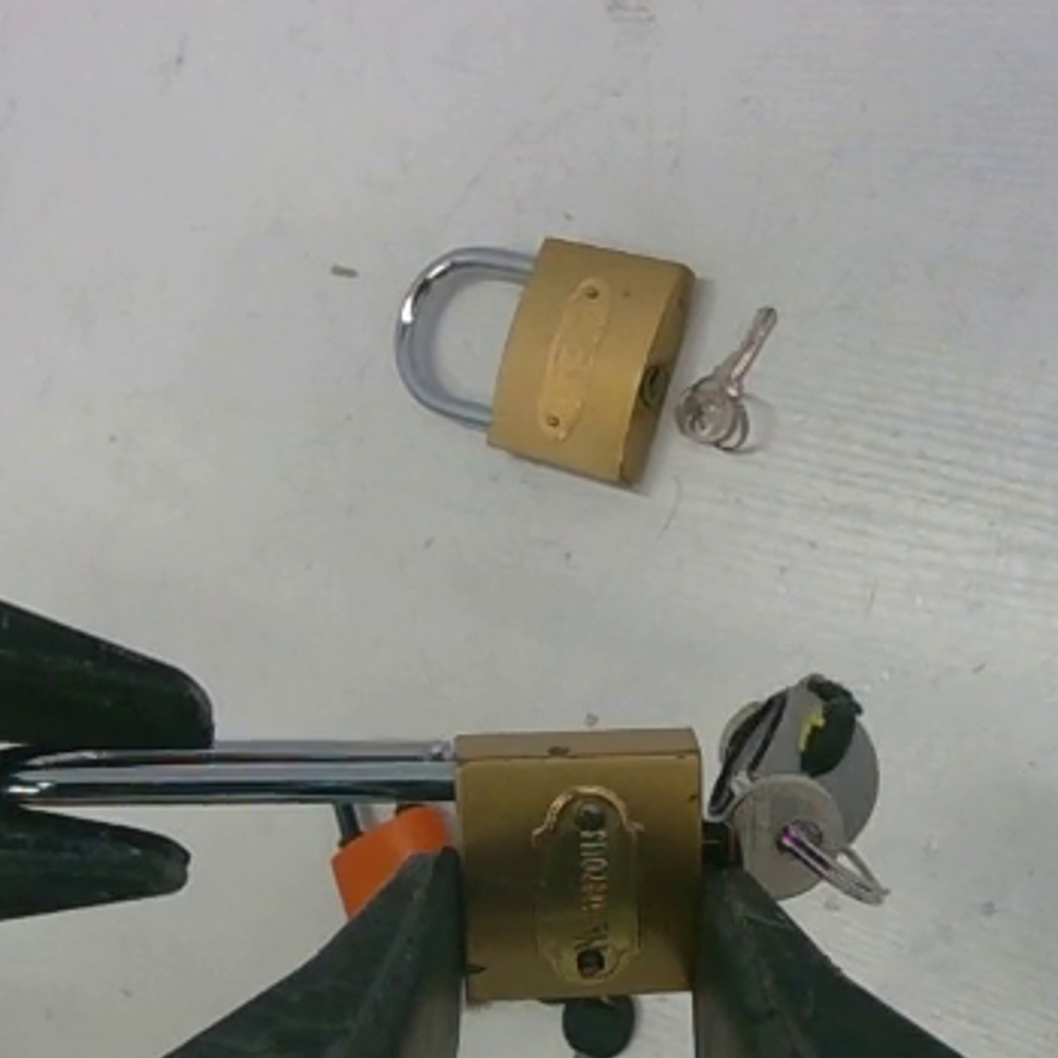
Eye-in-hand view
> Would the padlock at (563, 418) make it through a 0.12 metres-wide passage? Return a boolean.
True
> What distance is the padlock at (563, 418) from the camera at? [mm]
398 millimetres
